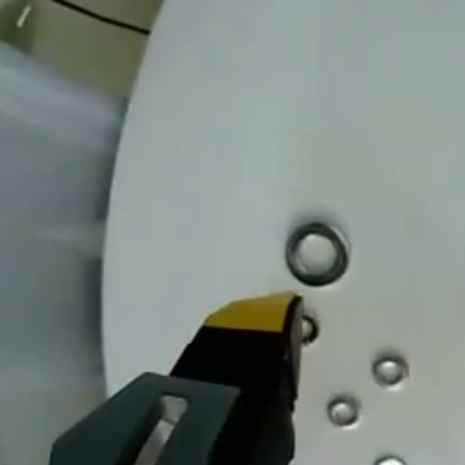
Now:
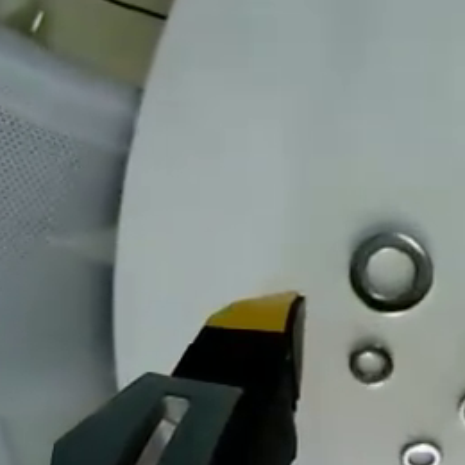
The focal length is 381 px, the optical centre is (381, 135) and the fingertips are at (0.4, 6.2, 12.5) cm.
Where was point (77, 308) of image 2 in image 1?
[69, 295]
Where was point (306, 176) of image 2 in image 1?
[257, 177]
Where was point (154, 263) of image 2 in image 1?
[135, 253]
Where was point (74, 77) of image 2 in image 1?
[67, 89]
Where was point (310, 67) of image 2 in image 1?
[263, 86]
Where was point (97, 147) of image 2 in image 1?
[87, 149]
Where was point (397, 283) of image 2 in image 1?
[321, 262]
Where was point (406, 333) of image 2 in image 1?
[329, 304]
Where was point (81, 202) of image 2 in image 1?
[73, 200]
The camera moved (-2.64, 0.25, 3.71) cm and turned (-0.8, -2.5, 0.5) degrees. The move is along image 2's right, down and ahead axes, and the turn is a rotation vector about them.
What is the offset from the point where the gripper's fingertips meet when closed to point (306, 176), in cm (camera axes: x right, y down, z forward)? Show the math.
Same point in image 1: (257, 177)
Lens distortion: too large to triangulate
Estimated depth ≈ 17.2 cm
Right of the camera = (x − centre x) × depth ÷ focal length = (306 − 381) × 17.2 ÷ 381 = -3.4 cm
Down from the camera = (y − centre y) × depth ÷ focal length = (176 − 135) × 17.2 ÷ 381 = 1.9 cm
From the fingertips = (right, down, depth) − fingertips = (-3.4, 1.9, 17.2) − (0.4, 6.2, 12.5) = (-3.8, -4.3, 4.7) cm
Is that point where the fingertips would close? no
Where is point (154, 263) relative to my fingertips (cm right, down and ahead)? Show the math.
Same point in image 1: (135, 253)
Lens distortion: too large to triangulate
Estimated depth ≈ 16.3 cm
Right of the camera ≈ -11.7 cm
Down from the camera ≈ 6.6 cm
From the fingertips = (right, down, depth) − fingertips = (-11.7, 6.6, 16.3) − (0.4, 6.2, 12.5) = (-12.1, 0.4, 3.8) cm
Is that point where the fingertips would close? no
